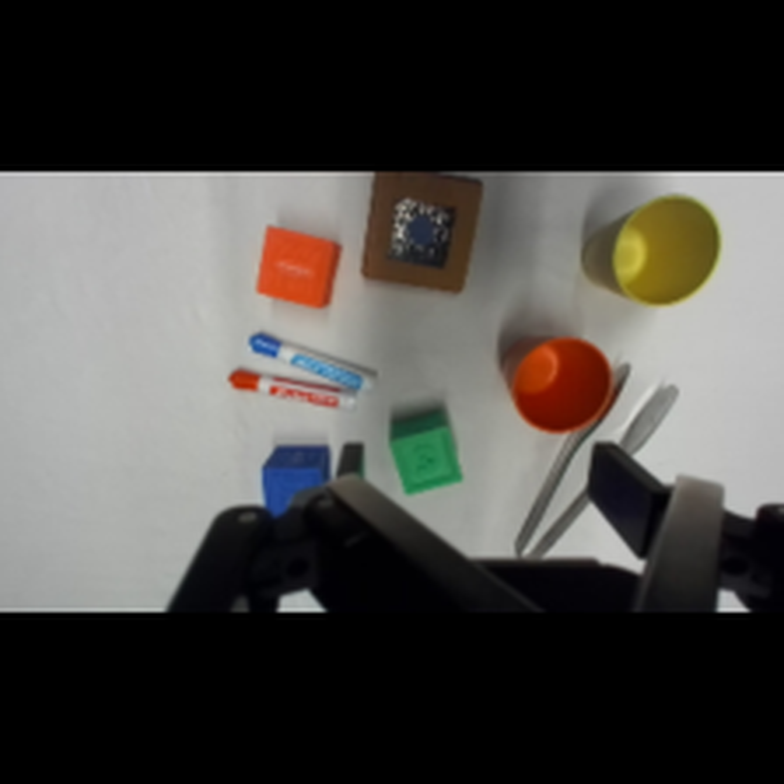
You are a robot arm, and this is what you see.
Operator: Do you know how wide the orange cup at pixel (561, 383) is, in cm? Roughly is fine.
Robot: ~9 centimetres.
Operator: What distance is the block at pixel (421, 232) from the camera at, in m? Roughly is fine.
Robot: ~0.36 metres.
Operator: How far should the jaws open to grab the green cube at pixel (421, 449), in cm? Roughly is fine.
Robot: ~6 centimetres.
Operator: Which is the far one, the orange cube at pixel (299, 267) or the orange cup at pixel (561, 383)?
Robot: The orange cup.
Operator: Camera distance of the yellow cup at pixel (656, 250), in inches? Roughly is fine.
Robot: ~15 inches.
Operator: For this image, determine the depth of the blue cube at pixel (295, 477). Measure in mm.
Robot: ~398 millimetres.
